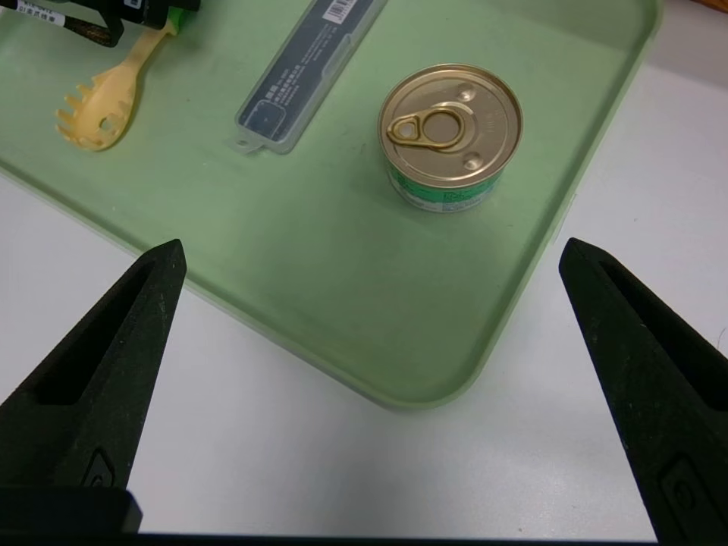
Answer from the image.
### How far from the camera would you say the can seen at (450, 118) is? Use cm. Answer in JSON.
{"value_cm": 23.4}

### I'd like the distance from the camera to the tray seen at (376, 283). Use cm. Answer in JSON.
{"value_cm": 25.4}

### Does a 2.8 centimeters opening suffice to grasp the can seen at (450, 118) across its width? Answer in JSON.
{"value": false}

